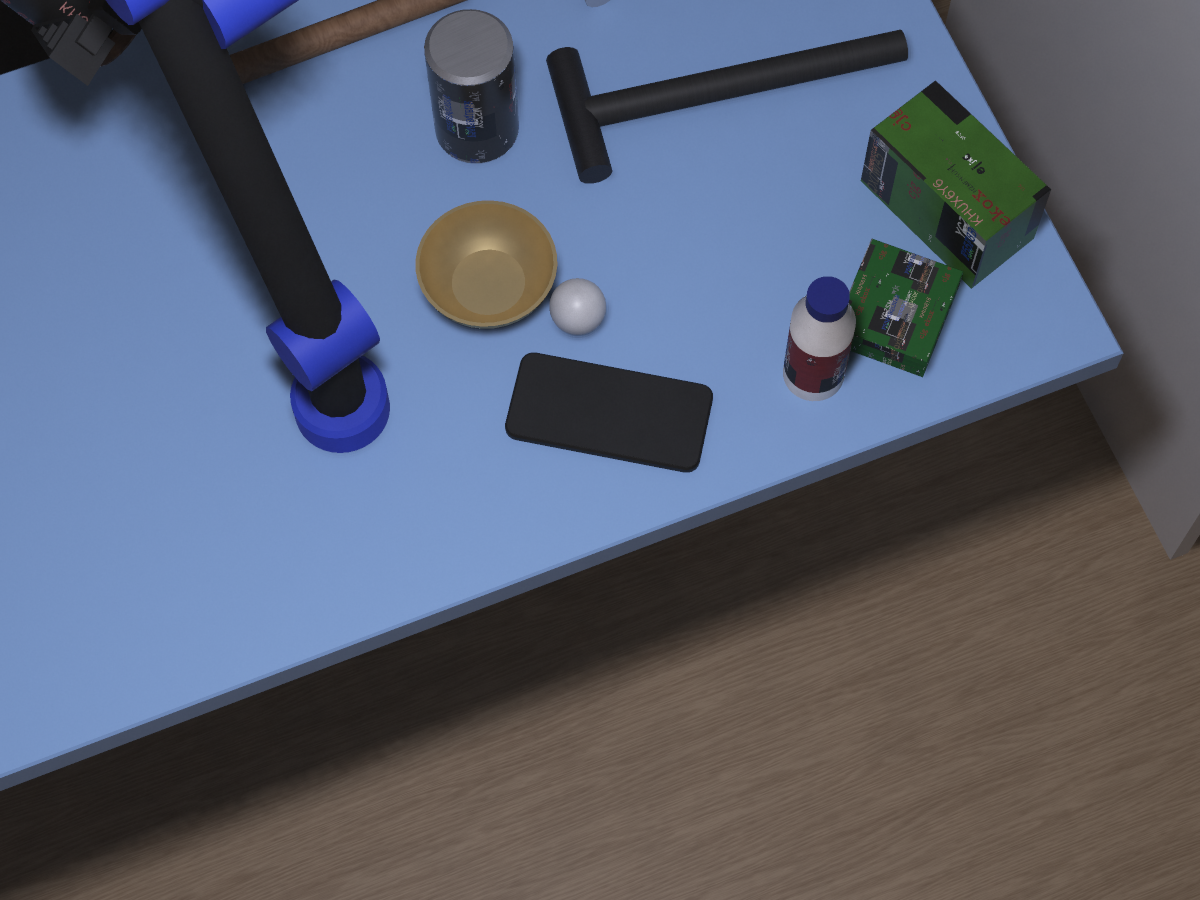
The camera's distance to the phone at (x=609, y=412) comes out to 1.71 m.
Pixel (x=918, y=801) lies at a distance from the phone at (x=609, y=412) of about 0.70 m.
A string stretched from the bowl at (x=486, y=264) to the hammer at (x=696, y=89) would measure 0.22 m.
